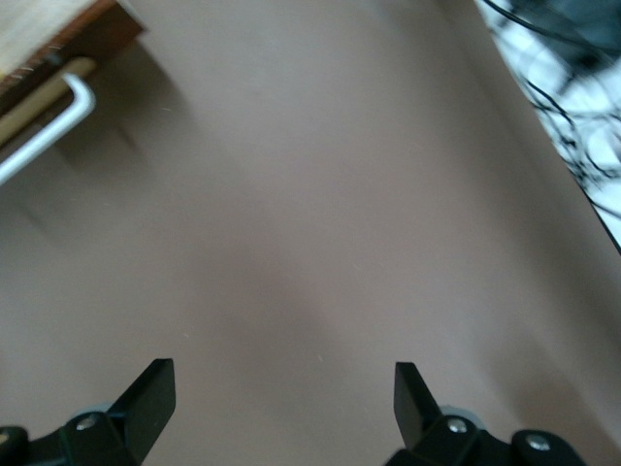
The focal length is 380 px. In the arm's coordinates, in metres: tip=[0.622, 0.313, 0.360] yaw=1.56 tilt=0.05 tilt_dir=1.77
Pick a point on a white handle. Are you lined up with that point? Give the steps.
White handle: pixel (82, 104)
Spot straight below the gripper: (289, 250)
Gap right in the image ~ -0.192 m
Gap up in the image ~ 0.165 m
Image right, in the arm's axes = (cos(yaw), sin(yaw)) = (cos(1.56), sin(1.56)) = (0.011, 1.000)
Image up, in the arm's axes = (-sin(yaw), cos(yaw)) = (-1.000, 0.011)
Move = gap right * image right + gap up * image up = -0.192 * (0.011, 1.000) + 0.165 * (-1.000, 0.011) = (-0.167, -0.190) m
Target = tip + move = (0.622, 0.313) + (-0.167, -0.190) = (0.455, 0.123) m
Length of the move = sqrt((-0.167)**2 + (-0.190)**2) = 0.253 m
Lined up (within 0.02 m)? 0.253 >= 0.02, so no
